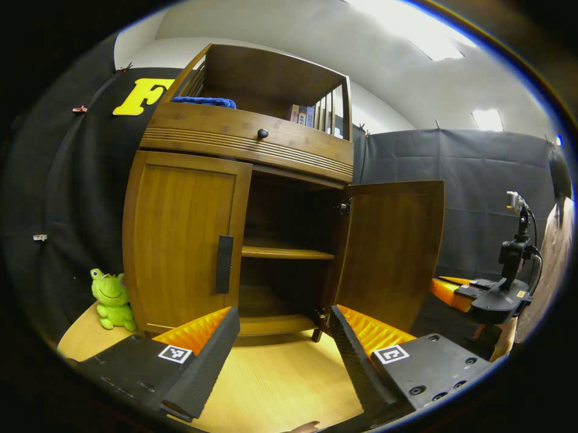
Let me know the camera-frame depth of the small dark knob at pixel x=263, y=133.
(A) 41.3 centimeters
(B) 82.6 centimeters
A
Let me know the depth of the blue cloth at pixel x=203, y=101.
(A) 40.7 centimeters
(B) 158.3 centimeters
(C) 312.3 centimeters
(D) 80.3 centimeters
A
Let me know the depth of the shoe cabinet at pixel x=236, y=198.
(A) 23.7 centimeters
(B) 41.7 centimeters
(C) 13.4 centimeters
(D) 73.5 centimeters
B
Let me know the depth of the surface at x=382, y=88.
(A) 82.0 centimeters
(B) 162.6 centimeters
B
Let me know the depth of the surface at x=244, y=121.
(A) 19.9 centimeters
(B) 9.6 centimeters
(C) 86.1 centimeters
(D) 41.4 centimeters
D
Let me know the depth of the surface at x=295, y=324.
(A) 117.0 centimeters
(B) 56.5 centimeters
B
